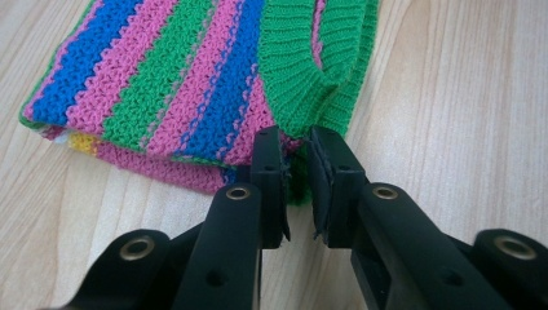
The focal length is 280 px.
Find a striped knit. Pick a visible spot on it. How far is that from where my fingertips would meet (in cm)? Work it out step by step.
Where the fingertips would meet: at (299, 160), depth: about 11.2 cm
Striped knit: at (176, 74), depth: about 12.3 cm
Forward = object depth - fingertip depth = 12.3 - 11.2 = 1.1 cm
Right of the fingertips: about -5.3 cm
Down from the fingertips: about -3.8 cm
Total distance = sqrt(forward^2 + right^2 + down^2) = sqrt(1.1^2 + (-5.3)^2 + (-3.8)^2) = 6.6 cm
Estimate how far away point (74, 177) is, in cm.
12.7
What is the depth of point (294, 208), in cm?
10.7
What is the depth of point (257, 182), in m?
0.077
